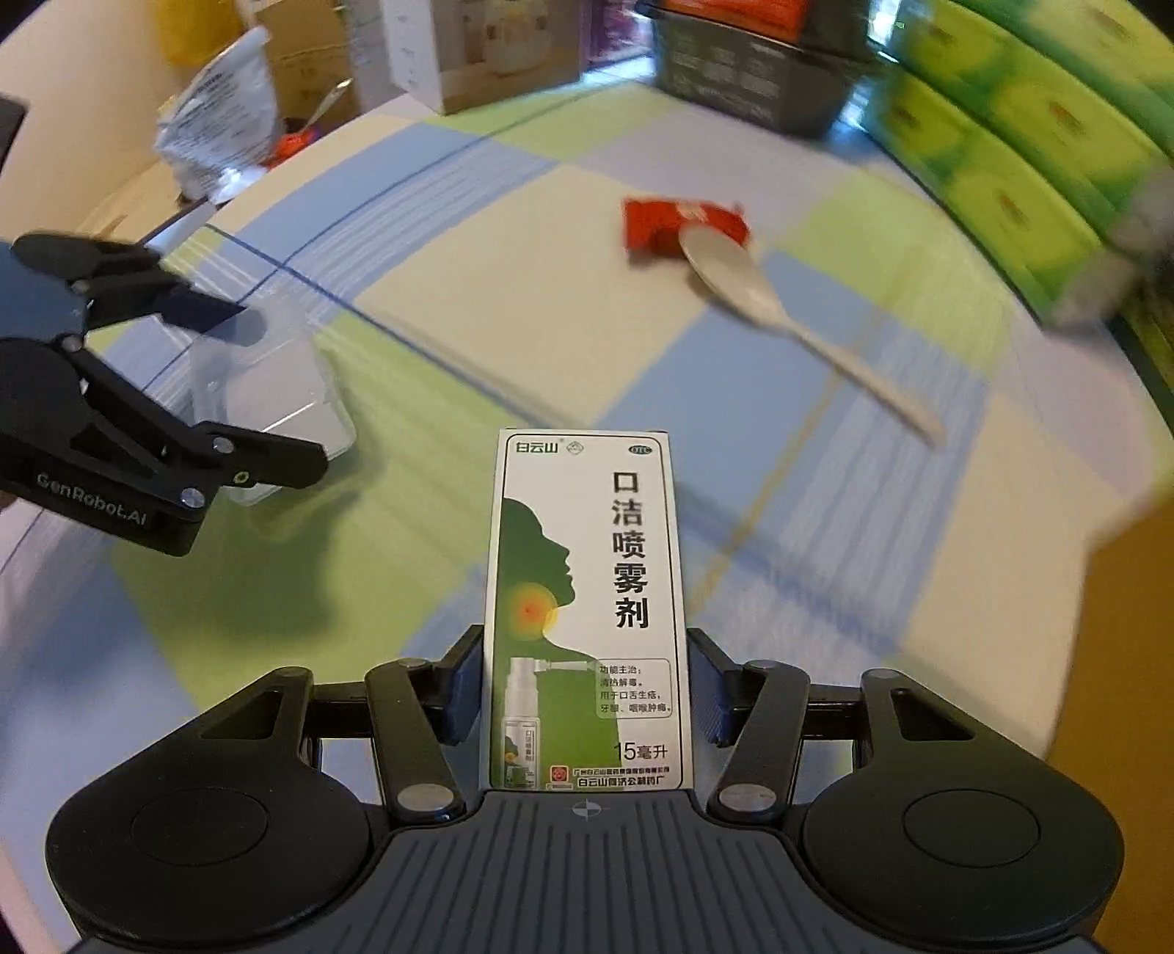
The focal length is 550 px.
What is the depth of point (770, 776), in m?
0.06
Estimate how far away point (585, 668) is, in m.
0.13
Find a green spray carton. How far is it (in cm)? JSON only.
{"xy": [585, 707], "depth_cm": 12.3}
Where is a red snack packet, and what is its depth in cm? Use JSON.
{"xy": [654, 223], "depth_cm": 24.2}
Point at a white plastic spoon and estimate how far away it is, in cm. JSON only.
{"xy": [731, 273], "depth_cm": 23.7}
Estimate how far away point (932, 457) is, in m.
0.21
